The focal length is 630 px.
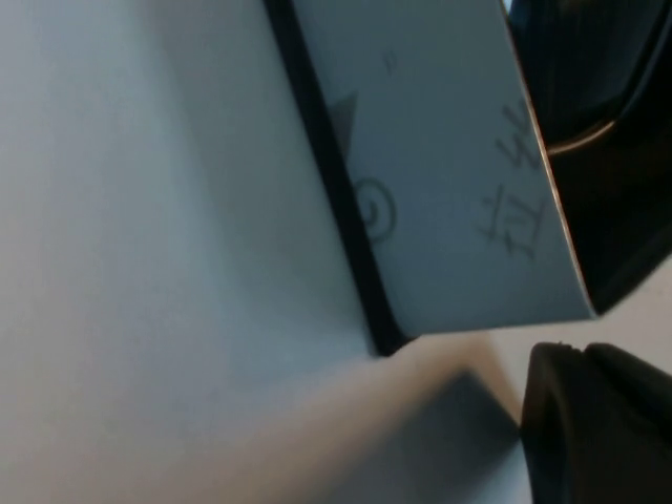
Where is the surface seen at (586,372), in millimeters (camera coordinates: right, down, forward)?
(39, 17, 97)

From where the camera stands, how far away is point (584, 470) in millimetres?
69

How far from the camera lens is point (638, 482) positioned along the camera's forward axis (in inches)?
2.62

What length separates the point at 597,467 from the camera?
7.0cm

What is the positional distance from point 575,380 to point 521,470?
4.4 centimetres

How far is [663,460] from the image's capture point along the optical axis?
0.072 metres

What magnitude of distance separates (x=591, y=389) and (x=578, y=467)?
23mm

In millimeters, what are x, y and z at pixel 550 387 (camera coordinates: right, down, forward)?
(33, 19, 97)

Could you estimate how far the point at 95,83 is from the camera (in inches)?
3.77

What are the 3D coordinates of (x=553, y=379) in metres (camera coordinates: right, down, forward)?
(0.034, 0.018, 0.097)

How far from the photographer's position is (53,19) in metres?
0.094

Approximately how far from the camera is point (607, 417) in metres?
0.083

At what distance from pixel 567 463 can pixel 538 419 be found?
1.21 inches

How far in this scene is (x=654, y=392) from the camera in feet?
0.298

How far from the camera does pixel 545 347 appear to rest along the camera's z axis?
11.0 cm
